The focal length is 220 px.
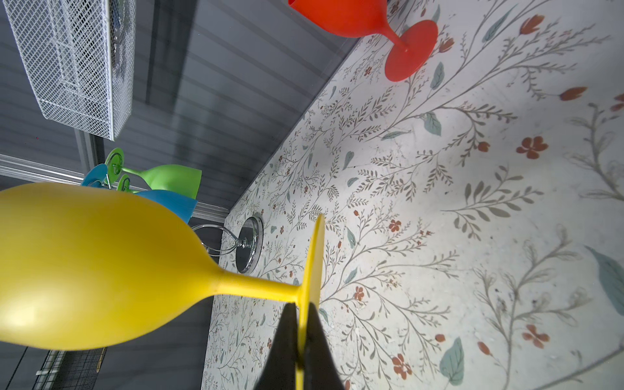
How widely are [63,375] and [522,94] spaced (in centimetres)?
101.4

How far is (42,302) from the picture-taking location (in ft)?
0.288

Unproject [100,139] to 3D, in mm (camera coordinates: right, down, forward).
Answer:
(-574, -136, 629)

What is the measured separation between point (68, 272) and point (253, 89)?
1.661 feet

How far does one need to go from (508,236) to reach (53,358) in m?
0.954

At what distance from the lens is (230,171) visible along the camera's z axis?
77.6 centimetres

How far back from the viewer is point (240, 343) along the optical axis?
1.692ft

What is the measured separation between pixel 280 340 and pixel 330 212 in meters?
0.290

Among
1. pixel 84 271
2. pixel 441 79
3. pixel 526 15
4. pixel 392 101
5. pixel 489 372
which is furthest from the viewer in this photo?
pixel 392 101

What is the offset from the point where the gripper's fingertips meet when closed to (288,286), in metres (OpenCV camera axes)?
(-0.005, -0.007, 0.012)

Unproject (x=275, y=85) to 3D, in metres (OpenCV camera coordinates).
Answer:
(-0.060, -0.232, 0.520)

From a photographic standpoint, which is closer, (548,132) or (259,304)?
(548,132)

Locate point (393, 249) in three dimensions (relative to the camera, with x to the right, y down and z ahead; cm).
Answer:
(10.4, 6.2, 24.5)

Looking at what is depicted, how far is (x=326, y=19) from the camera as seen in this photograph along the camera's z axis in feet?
0.763

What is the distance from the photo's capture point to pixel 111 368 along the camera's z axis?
2.037 feet

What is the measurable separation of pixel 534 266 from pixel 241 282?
0.196m

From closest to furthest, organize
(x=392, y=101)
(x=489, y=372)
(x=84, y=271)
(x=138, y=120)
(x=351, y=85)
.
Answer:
(x=84, y=271) → (x=489, y=372) → (x=392, y=101) → (x=351, y=85) → (x=138, y=120)

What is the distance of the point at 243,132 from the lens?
2.077ft

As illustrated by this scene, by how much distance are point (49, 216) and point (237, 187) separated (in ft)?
2.536

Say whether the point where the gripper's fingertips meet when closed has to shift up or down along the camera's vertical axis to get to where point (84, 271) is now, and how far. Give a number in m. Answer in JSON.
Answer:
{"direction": "up", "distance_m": 0.019}

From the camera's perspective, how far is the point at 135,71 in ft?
1.564

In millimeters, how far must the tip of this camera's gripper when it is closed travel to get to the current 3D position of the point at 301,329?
20

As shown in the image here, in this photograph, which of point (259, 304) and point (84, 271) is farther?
point (259, 304)

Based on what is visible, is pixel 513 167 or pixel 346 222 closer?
pixel 513 167

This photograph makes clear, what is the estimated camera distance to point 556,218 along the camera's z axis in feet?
0.486

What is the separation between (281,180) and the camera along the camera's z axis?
55.1 centimetres

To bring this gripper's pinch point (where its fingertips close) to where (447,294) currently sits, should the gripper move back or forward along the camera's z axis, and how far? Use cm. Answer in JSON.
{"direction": "forward", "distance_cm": 9.6}
